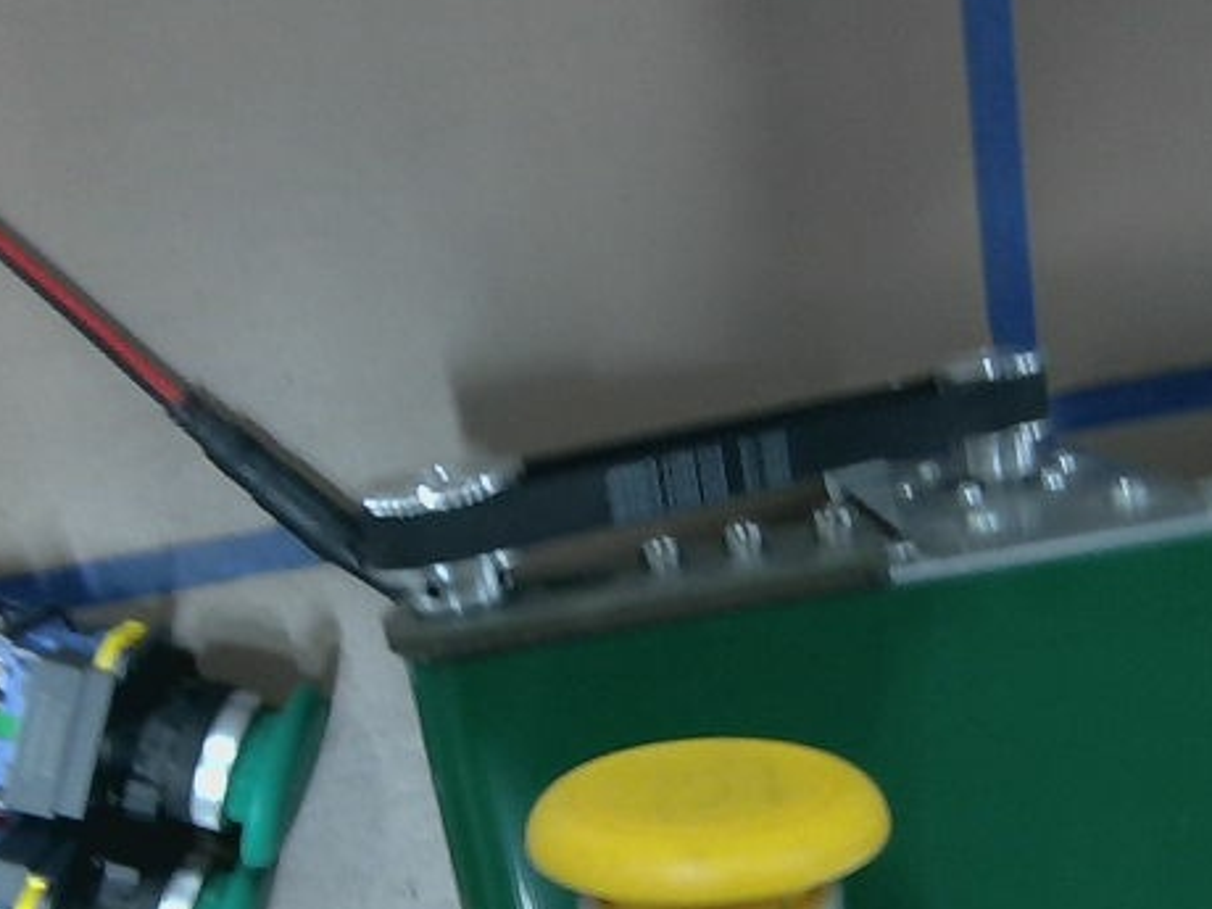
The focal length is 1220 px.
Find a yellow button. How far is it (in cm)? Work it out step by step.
Position in the image: (681, 820)
Edges: (530, 822), (889, 822)
Apparent size = 889 - 530 = 359 px
Real size ~ 4.3 cm
Distance from the camera = focal length * real size / apparent size = 1220 * 4.3 / 359 = 14.6 cm
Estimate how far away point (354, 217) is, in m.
0.243
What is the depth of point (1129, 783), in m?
0.208
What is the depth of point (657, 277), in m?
0.250
